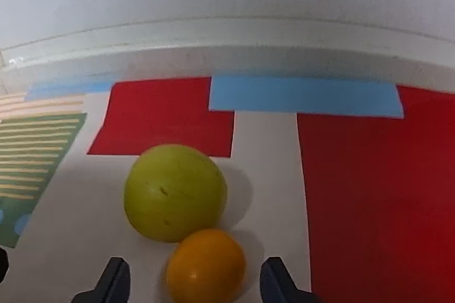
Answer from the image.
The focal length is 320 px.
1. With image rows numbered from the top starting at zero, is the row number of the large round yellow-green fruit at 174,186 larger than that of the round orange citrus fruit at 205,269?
no
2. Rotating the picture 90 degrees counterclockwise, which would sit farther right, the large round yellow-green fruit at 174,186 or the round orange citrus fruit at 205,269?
the round orange citrus fruit
